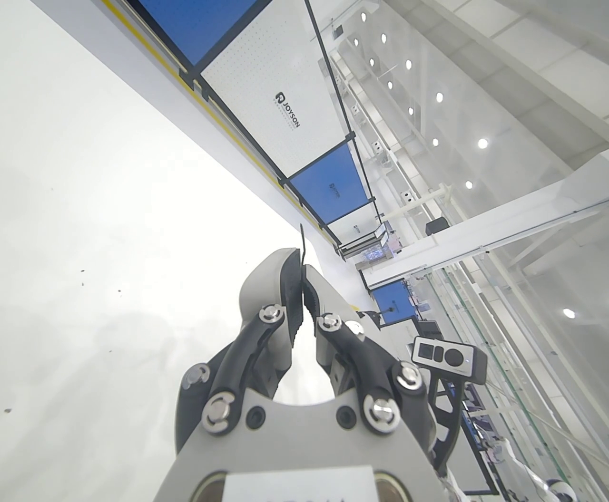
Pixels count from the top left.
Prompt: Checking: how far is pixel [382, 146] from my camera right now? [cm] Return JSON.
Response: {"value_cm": 554}

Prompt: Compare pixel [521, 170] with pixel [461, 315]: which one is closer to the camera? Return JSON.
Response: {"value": "pixel [521, 170]"}

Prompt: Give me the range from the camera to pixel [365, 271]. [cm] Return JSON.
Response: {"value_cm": 455}

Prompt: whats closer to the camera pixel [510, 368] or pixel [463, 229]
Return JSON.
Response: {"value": "pixel [463, 229]"}

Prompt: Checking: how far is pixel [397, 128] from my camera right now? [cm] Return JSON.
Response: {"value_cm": 560}

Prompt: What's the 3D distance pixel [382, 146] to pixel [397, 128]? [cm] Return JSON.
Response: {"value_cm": 66}

